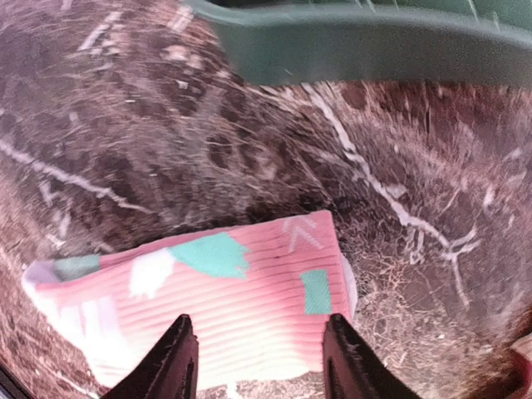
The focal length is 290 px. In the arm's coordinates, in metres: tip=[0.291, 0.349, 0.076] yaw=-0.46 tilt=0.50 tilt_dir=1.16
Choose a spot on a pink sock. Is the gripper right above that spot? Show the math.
Pink sock: pixel (259, 288)
Where the gripper would land: (261, 309)
Gap right in the picture ≈ -0.001 m
Gap up in the picture ≈ 0.011 m
Picture right, in the arm's axes = (cos(yaw), sin(yaw)) = (cos(-0.46), sin(-0.46)) = (0.896, -0.444)
Picture up, in the arm's axes = (-sin(yaw), cos(yaw)) = (0.444, 0.896)
Move = gap right × picture right + gap up × picture up = -0.001 × (0.896, -0.444) + 0.011 × (0.444, 0.896) = (0.004, 0.010) m
New position = tip + move = (0.291, 0.349) + (0.004, 0.010) = (0.295, 0.359) m
Length of the move = √(0.004² + 0.010²) = 0.011 m
Lined up (within 0.02 m)? 0.011 < 0.02, so yes
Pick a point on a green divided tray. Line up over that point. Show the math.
Green divided tray: pixel (300, 41)
Where the gripper would land: (261, 309)
Gap right in the picture ≈ 0.016 m
Gap up in the picture ≈ 0.106 m
Picture right, in the arm's axes = (cos(yaw), sin(yaw)) = (cos(-0.46), sin(-0.46)) = (0.896, -0.444)
Picture up, in the arm's axes = (-sin(yaw), cos(yaw)) = (0.444, 0.896)
Move = gap right × picture right + gap up × picture up = 0.016 × (0.896, -0.444) + 0.106 × (0.444, 0.896) = (0.061, 0.088) m
New position = tip + move = (0.291, 0.349) + (0.061, 0.088) = (0.352, 0.437) m
Length of the move = √(0.061² + 0.088²) = 0.107 m
Lined up already (within 0.02 m)? 0.107 ≥ 0.02, so no
